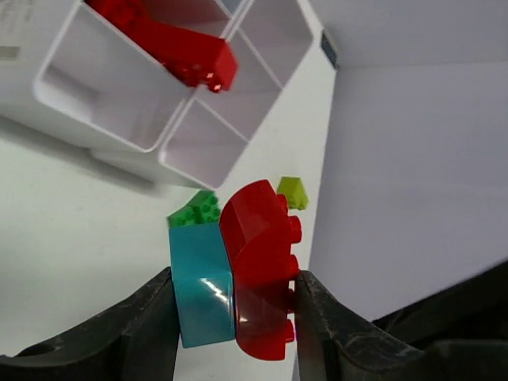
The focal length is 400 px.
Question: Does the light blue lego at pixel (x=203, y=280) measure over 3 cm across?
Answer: No.

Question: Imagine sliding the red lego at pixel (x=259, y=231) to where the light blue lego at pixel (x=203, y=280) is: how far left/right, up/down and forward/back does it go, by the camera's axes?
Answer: 1.8 cm left, 1.6 cm down and 0.1 cm forward.

